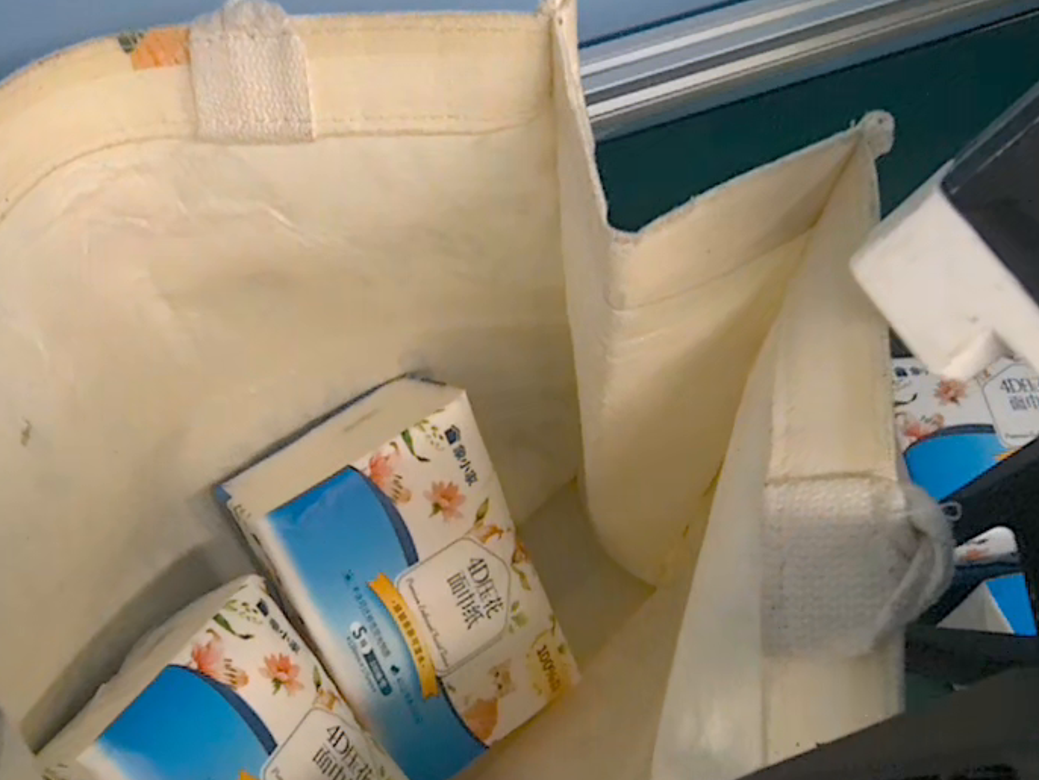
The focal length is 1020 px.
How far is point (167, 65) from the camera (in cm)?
26.2
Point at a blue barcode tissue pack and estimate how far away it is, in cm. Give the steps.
Pixel: (376, 518)
Opposite edges: (326, 420), (517, 726)
Span in pixels = sqrt((517 - 326)^2 + (726 - 420)^2) = 361 px
Physical span: about 13.0 cm
Distance from the camera = focal length * physical span / span in pixels = 1020 * 13.0 / 361 = 36.7 cm
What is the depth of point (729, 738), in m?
0.229
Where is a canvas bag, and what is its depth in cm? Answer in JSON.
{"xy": [255, 208], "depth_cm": 30.0}
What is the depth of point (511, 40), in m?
0.267
